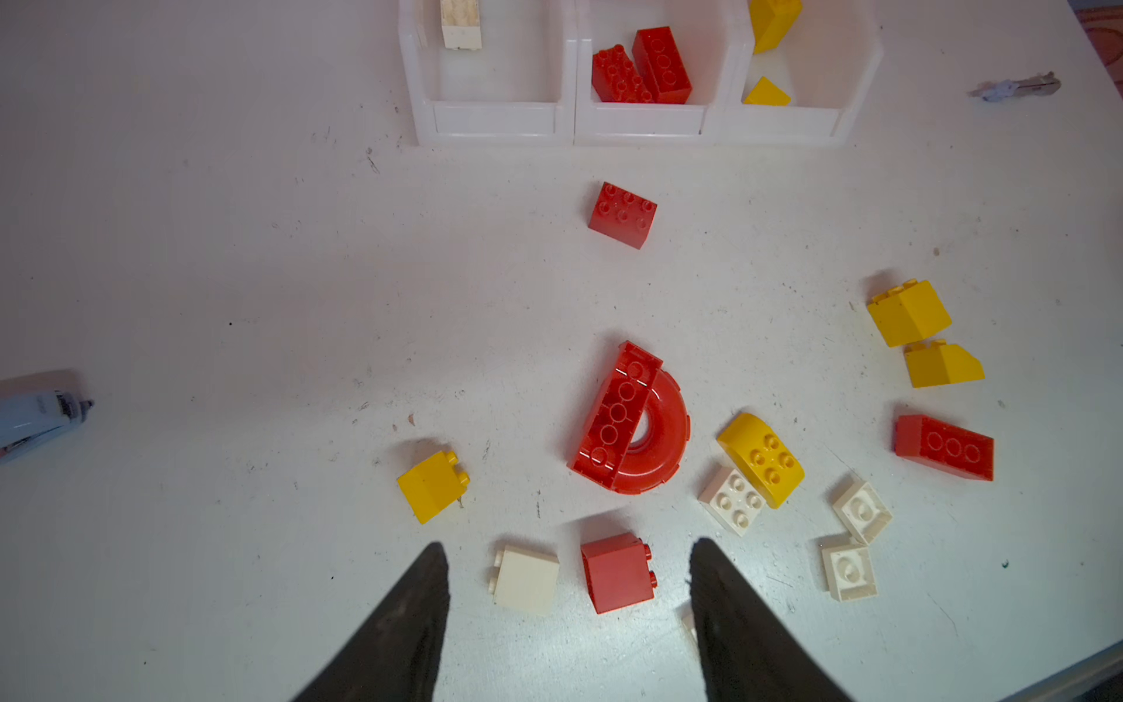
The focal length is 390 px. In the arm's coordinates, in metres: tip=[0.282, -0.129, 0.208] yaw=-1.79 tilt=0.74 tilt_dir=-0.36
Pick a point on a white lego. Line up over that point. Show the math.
White lego: pixel (524, 583)
Where the gripper would land: (528, 495)
Gap right in the picture: about -0.002 m
Gap up in the picture: about -0.051 m
Picture right, in the arm's axes = (cos(yaw), sin(yaw)) = (cos(-1.79), sin(-1.79)) = (-0.217, -0.976)
Picture up, in the arm's axes = (-sin(yaw), cos(yaw)) = (0.976, -0.217)
Move = gap right * picture right + gap up * picture up = -0.002 * (-0.217, -0.976) + (-0.051) * (0.976, -0.217) = (-0.049, 0.013) m
Goal = tip + move = (0.282, -0.129) + (-0.049, 0.013) = (0.233, -0.116) m
Distance to move = sqrt((-0.049)^2 + 0.013^2) = 0.051 m
Lined up to begin with (within 0.02 m)? 0.051 >= 0.02, so no
